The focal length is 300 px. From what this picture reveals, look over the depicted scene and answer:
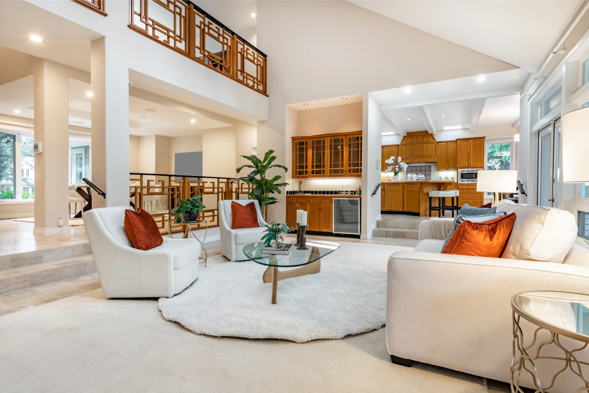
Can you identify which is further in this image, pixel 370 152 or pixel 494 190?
pixel 370 152

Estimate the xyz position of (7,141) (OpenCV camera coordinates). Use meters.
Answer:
(-7.47, -1.43, 7.80)

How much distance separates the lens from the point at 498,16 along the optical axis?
3459 mm

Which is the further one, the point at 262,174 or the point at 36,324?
the point at 262,174

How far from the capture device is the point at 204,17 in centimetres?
501

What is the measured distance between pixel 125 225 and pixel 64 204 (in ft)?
9.58

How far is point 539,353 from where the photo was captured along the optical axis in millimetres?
1385

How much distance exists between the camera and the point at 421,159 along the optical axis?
31.6ft

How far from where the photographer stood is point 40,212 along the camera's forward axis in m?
4.62

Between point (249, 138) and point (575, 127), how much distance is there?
23.4ft

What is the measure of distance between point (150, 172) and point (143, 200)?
4.62 metres

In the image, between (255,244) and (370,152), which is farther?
(370,152)

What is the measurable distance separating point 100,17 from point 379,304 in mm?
4384

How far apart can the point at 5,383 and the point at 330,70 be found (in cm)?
636

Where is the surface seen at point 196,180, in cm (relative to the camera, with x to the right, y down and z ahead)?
(-338, -57, 1032)

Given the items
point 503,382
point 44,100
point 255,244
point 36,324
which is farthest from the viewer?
point 44,100

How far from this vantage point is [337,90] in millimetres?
6238

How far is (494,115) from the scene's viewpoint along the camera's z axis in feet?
25.8

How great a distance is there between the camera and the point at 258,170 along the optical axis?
6.02 m

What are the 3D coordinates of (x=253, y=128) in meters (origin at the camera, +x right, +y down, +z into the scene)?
(-1.09, -1.78, 7.91)

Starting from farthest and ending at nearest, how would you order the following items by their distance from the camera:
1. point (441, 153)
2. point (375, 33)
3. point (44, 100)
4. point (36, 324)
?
point (441, 153), point (375, 33), point (44, 100), point (36, 324)

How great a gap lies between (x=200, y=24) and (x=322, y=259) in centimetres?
418

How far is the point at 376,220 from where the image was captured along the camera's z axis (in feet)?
22.3
